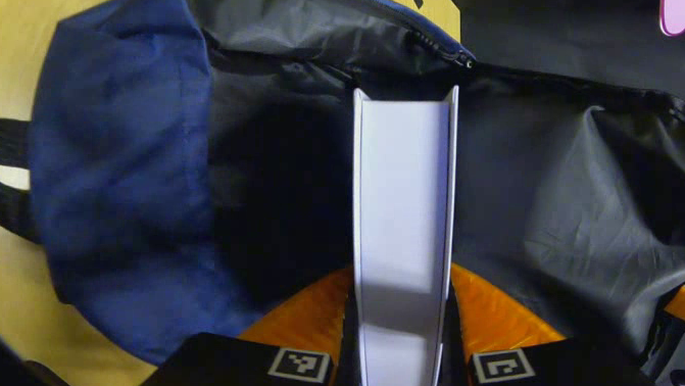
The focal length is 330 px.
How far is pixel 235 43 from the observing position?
0.163 meters

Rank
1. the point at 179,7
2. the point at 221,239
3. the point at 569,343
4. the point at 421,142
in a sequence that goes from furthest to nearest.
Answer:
1. the point at 221,239
2. the point at 179,7
3. the point at 421,142
4. the point at 569,343

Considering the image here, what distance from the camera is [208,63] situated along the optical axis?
0.527ft

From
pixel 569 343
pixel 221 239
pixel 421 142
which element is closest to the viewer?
pixel 569 343

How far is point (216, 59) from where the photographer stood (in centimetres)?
16.7

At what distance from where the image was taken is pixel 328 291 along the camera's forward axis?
128 millimetres

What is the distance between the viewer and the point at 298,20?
169 millimetres

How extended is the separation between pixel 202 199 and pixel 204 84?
7.3cm

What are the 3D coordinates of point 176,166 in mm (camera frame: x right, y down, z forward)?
(-93, -12, 165)

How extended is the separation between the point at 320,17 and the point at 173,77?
9.7 cm

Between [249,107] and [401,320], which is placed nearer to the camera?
[401,320]

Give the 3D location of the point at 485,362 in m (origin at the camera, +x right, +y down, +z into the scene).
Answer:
(0.034, 0.054, 0.071)

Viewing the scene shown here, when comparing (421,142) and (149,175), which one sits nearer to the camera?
(421,142)

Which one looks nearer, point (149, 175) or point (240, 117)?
point (149, 175)

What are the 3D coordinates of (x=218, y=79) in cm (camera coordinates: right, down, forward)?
(-7.6, -7.1, 17.3)

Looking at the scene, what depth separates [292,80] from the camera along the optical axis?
201 millimetres

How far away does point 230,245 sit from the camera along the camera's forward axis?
0.617ft

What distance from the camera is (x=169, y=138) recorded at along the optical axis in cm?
15.7

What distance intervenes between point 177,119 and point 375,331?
0.492ft

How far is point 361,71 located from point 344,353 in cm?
19.6

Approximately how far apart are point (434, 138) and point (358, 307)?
8.0 centimetres

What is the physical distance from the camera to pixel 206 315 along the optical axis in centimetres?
16.9

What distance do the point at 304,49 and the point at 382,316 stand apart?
174 millimetres
